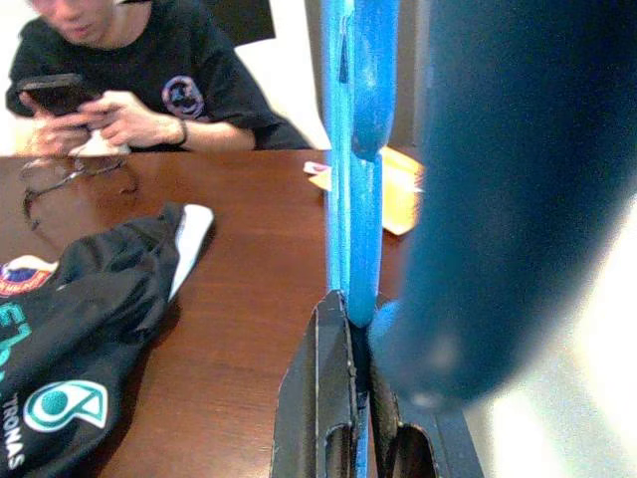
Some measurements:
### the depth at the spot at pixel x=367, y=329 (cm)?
~8.2 centimeters

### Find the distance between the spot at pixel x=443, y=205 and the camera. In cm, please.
~4.7 centimeters

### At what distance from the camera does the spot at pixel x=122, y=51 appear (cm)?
~73.4 centimeters

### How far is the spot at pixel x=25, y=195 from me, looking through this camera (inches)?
~22.6 inches

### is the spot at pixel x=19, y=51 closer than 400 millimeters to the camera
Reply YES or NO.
NO

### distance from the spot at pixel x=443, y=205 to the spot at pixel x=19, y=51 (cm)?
~93.5 centimeters

